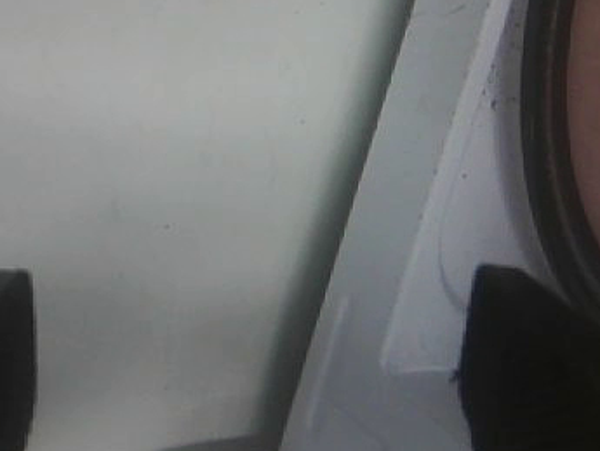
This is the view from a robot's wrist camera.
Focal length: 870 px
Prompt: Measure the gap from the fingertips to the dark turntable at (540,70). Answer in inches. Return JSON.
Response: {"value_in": 5.6}

